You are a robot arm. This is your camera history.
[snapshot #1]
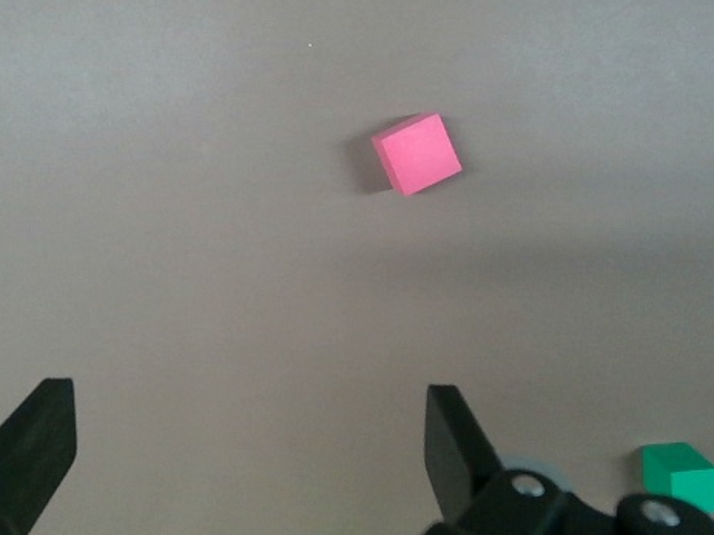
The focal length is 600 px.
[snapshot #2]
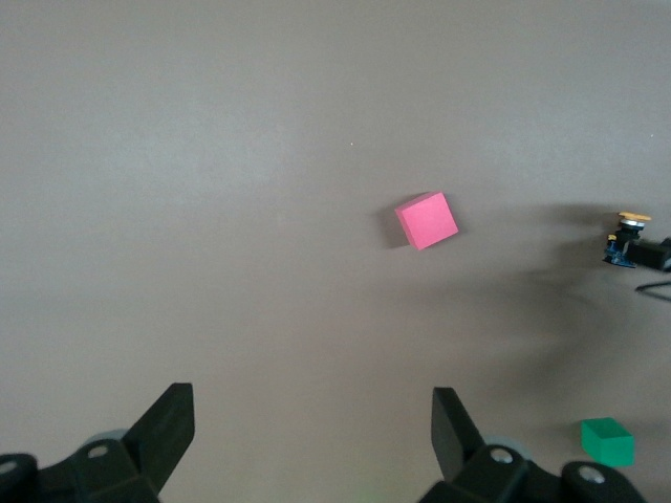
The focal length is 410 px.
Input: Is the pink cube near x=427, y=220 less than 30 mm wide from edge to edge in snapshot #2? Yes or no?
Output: No.
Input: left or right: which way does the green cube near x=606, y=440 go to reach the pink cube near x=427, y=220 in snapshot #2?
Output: Left.
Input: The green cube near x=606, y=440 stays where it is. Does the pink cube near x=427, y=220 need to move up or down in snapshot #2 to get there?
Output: Down.
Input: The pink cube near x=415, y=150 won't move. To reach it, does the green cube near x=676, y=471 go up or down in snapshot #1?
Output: Up.
